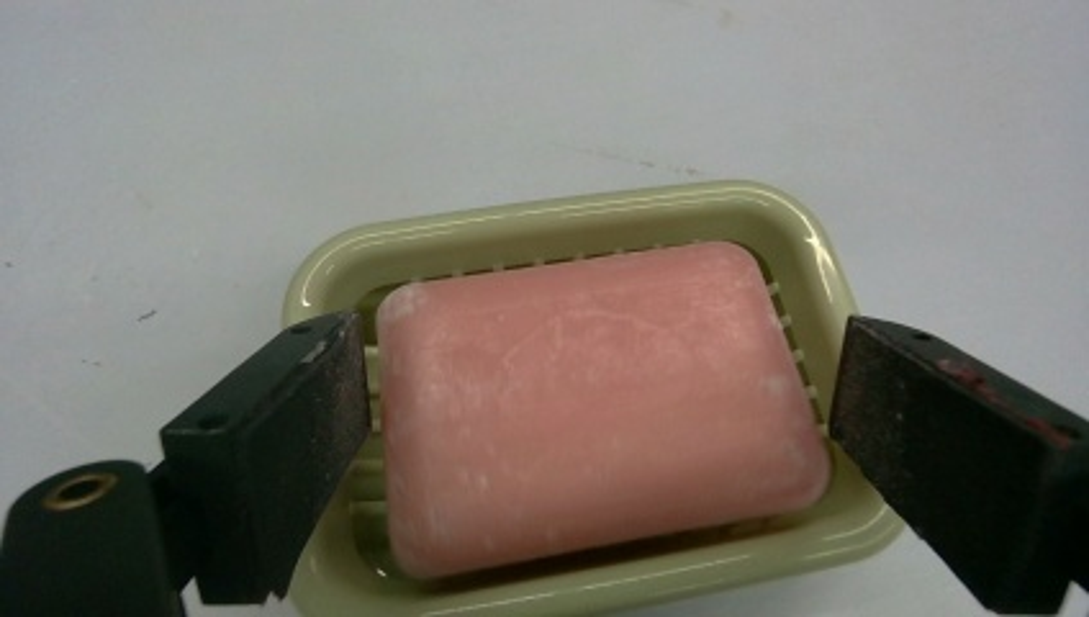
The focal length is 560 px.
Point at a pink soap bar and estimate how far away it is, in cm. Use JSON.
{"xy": [599, 422], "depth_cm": 9.6}
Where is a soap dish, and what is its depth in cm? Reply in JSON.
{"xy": [651, 572], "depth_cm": 9.9}
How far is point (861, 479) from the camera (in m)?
0.102
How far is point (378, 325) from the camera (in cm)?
10.1
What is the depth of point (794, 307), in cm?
12.9
